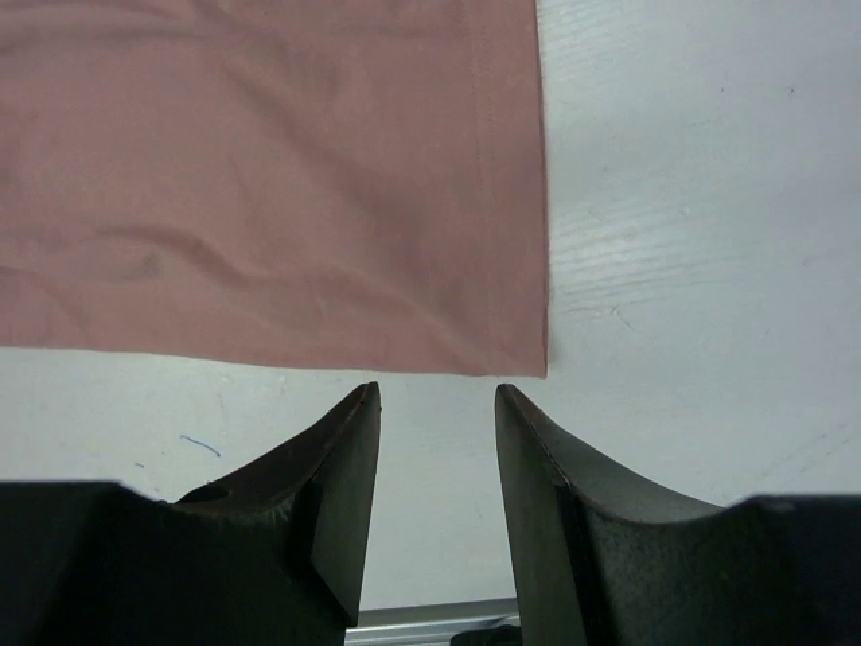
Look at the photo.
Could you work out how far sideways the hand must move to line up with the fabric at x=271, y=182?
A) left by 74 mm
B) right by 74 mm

A

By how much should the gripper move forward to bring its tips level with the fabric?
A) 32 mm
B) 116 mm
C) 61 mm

B

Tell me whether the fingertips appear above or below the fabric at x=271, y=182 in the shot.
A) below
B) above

A

